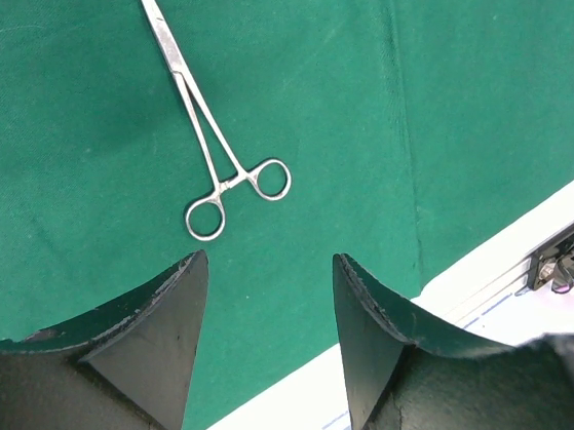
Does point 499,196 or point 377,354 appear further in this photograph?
point 499,196

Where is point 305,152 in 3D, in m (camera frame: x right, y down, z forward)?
(0.011, -0.039, 0.251)

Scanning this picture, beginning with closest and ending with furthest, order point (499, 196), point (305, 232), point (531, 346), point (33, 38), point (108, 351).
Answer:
point (531, 346) → point (108, 351) → point (33, 38) → point (305, 232) → point (499, 196)

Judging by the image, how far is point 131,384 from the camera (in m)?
0.077

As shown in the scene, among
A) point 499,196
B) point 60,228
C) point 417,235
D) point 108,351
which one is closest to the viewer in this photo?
point 108,351

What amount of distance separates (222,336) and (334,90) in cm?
18.4

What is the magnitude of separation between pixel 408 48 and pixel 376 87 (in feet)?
0.103

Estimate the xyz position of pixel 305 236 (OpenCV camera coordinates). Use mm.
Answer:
(13, 15, 283)

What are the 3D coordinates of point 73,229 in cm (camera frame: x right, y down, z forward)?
(-10.8, 0.7, 20.3)

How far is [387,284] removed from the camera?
1.170ft

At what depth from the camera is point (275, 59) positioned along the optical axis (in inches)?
8.41

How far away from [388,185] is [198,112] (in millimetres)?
155

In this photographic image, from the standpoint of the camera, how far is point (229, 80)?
20.7cm

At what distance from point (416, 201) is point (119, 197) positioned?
0.223 meters

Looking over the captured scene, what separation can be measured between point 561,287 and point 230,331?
492 mm

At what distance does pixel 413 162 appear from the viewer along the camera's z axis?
302 millimetres

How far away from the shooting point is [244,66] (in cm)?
20.7

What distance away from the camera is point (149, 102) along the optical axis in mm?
193

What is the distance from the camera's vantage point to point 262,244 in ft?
0.879

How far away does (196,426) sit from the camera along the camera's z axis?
0.323m

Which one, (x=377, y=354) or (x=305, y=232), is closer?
(x=377, y=354)

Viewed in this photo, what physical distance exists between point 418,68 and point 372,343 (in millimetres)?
227

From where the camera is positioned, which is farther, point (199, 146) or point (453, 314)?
point (453, 314)
